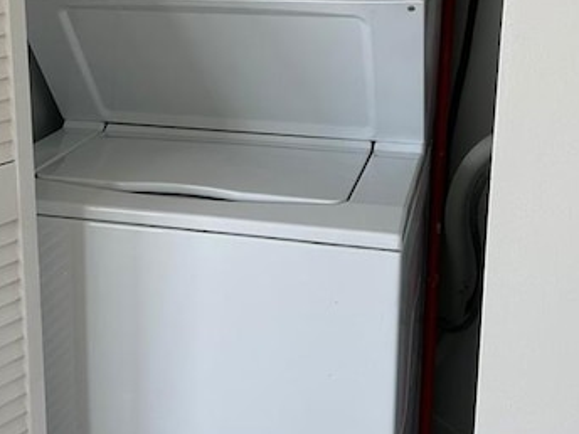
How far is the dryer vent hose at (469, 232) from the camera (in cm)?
207.0
